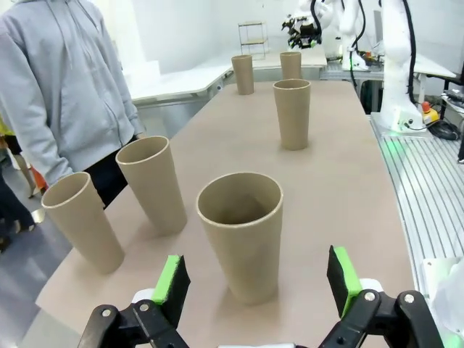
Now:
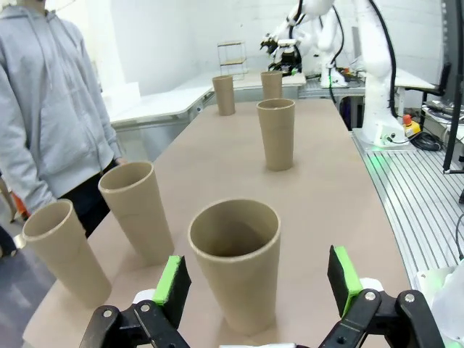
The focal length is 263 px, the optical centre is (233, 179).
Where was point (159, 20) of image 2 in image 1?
[179, 0]
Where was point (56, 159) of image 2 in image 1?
[76, 136]
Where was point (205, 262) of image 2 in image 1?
[211, 229]
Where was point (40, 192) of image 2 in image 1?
[61, 168]
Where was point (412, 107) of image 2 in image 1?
[434, 95]
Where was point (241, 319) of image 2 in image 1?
[243, 288]
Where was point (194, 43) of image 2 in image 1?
[216, 23]
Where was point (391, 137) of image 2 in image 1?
[409, 123]
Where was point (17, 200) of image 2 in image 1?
[37, 176]
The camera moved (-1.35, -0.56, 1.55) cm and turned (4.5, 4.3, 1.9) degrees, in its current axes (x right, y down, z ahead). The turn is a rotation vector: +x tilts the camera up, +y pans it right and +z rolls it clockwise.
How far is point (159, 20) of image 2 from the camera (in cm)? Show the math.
Match in image 1: (179, 0)
Lens distortion: too large to triangulate
Depth: about 238.1 cm
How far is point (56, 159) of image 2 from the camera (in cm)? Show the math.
Match in image 1: (76, 136)
Lens distortion: too large to triangulate
Depth: about 60.2 cm
